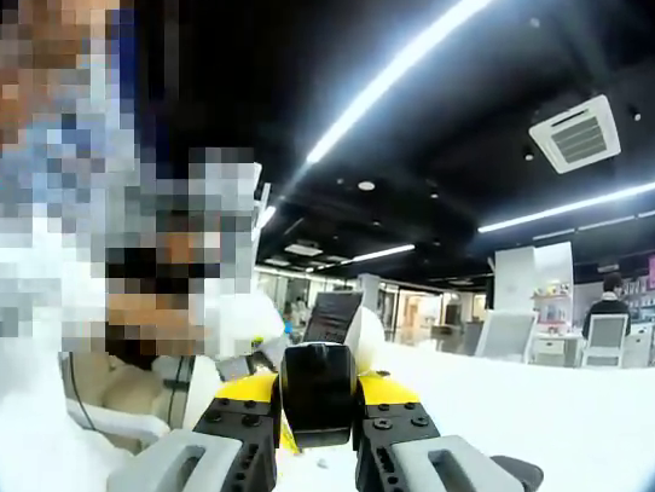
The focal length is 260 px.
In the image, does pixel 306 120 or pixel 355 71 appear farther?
pixel 306 120

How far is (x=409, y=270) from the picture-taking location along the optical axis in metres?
5.768

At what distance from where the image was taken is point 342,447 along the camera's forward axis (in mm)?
270

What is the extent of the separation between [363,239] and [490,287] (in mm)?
3400

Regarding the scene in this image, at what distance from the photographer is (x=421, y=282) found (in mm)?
5742

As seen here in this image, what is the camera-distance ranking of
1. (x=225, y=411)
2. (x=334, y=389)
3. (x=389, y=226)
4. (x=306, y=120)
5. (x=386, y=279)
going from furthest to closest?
(x=386, y=279) → (x=389, y=226) → (x=306, y=120) → (x=334, y=389) → (x=225, y=411)

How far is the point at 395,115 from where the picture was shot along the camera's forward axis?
2160 millimetres

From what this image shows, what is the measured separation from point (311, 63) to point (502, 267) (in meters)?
5.404

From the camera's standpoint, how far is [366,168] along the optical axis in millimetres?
3099

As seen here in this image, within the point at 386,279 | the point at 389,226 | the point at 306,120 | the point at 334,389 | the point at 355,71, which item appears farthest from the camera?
the point at 386,279

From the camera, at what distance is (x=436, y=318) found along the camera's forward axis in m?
5.406

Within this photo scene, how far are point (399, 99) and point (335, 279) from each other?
4497 millimetres

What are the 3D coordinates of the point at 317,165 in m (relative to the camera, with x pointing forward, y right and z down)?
(3.187, -0.129, -1.048)

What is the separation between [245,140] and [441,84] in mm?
2276

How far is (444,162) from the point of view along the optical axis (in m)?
2.644

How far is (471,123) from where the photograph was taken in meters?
1.945

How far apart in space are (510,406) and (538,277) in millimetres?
3998

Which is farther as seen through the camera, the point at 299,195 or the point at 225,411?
the point at 299,195

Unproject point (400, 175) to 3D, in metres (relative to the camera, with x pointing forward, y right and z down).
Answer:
(3.107, 0.940, -0.905)

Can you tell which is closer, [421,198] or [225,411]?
[225,411]

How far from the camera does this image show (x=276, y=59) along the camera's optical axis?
5.659 feet

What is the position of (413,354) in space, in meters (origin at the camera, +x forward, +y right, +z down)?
(1.118, 0.426, 0.528)

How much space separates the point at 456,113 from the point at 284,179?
2.508m
